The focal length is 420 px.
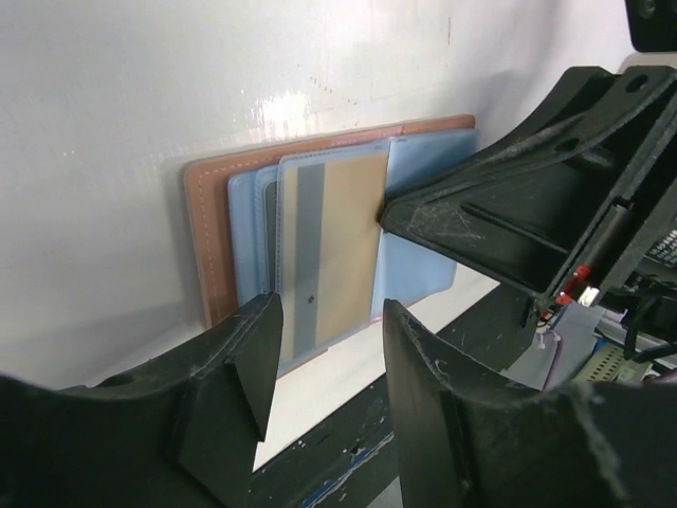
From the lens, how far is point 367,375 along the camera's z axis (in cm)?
25.2

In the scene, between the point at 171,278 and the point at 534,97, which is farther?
the point at 534,97

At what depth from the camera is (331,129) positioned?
0.159m

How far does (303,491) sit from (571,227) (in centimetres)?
21.3

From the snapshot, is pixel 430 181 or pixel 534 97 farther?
pixel 534 97

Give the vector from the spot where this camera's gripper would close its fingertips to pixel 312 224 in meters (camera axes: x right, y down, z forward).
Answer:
(-0.007, -0.029, 0.013)

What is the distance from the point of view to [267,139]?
142 mm

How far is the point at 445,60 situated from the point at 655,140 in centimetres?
9.1

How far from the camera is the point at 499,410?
0.134ft

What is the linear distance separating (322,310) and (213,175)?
0.081 meters

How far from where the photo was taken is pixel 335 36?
0.145m

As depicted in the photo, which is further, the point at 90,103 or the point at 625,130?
the point at 625,130

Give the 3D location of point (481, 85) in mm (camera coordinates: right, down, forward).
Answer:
(72, -90, 214)

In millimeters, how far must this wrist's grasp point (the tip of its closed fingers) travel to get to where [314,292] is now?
30

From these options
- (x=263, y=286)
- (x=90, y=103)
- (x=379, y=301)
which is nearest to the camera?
(x=90, y=103)

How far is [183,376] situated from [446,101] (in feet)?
0.579

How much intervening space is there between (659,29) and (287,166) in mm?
186

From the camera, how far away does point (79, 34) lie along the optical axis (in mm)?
97

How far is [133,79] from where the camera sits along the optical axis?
0.108 m

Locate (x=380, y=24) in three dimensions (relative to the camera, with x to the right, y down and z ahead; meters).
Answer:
(0.014, -0.088, 0.156)

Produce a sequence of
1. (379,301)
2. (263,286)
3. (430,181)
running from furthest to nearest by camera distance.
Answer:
(379,301)
(430,181)
(263,286)

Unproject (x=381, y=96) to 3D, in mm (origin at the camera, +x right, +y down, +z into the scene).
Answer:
(16, -66, 170)

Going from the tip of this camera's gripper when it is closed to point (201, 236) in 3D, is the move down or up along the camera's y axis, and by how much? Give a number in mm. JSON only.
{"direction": "up", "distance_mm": 23}

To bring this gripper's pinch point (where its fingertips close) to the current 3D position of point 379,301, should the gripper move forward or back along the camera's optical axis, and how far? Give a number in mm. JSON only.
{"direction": "forward", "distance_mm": 67}

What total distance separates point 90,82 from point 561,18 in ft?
0.844

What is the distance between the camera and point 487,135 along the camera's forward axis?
0.776ft

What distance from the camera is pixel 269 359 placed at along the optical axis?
12.2cm
